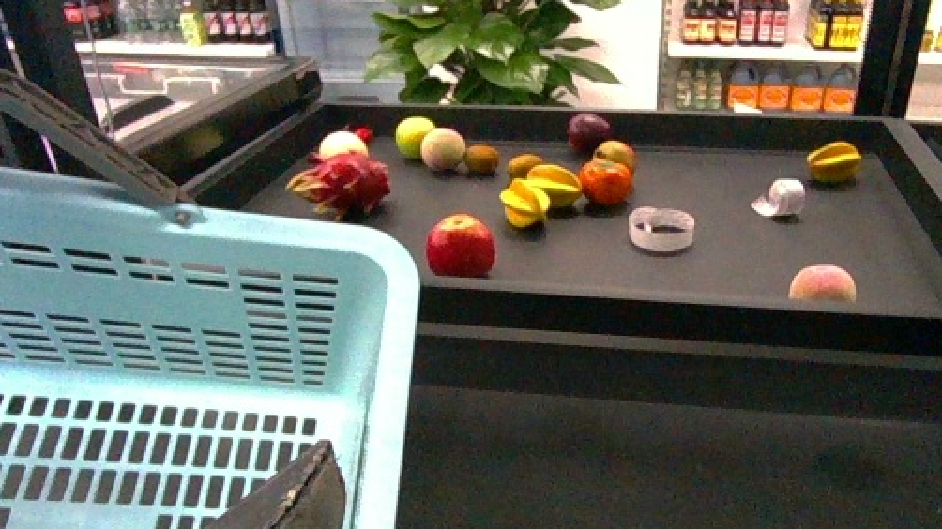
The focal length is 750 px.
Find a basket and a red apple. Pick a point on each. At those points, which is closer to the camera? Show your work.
Basket: pixel (158, 396), depth: about 50.2 cm
Red apple: pixel (458, 244), depth: about 102.7 cm
Depths: 50.2 < 102.7
Closer: basket
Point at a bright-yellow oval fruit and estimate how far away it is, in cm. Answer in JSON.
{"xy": [550, 182], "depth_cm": 124.3}
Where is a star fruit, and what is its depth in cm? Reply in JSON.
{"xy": [835, 162], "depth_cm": 136.2}
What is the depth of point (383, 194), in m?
1.262
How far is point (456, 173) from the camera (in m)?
1.428
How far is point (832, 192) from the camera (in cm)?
134.2
